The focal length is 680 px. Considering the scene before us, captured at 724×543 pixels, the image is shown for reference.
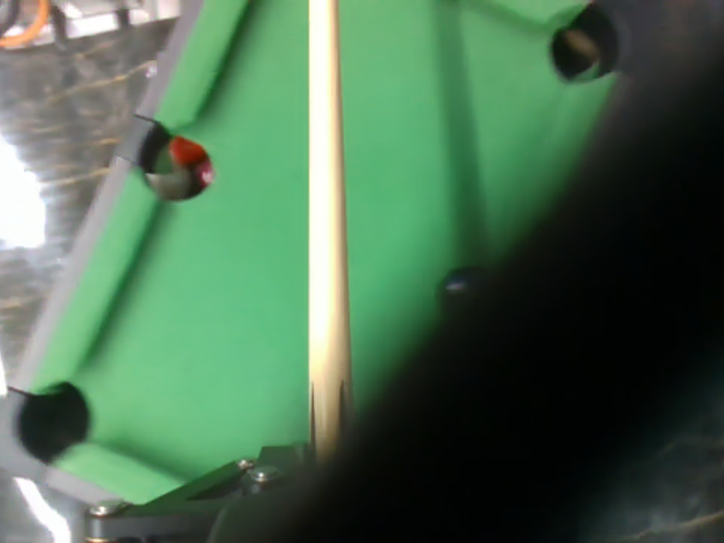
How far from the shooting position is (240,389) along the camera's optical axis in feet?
1.185

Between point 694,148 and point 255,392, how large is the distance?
294 millimetres

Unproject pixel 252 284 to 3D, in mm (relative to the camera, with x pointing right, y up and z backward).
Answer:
(-59, -7, -364)

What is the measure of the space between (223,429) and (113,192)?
0.136 metres

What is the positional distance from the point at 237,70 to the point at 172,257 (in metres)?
0.106

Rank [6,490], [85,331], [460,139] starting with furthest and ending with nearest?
[6,490] → [460,139] → [85,331]

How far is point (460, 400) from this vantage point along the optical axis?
13.76 inches

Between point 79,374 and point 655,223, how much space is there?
1.073 feet

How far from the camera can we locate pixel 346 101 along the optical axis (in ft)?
1.211

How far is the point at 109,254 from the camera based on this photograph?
13.55 inches

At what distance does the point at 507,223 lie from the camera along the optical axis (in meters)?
0.371

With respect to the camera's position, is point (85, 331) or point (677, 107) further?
point (677, 107)

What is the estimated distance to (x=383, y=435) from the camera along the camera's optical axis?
33.9cm

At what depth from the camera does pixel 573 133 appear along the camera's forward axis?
0.357 meters

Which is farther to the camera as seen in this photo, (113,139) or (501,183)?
(113,139)

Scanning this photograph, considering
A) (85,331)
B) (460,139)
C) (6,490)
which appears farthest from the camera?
(6,490)

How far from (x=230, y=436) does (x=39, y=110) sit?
0.231 meters

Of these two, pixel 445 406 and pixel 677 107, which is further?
pixel 677 107

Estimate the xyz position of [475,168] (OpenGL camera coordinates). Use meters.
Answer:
(0.062, 0.056, -0.370)

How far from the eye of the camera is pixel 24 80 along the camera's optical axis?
0.413 m

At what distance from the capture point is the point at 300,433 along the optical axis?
362mm

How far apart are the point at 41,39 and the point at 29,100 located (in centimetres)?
3.8

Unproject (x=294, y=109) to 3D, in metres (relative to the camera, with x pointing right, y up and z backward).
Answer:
(-0.036, 0.088, -0.367)
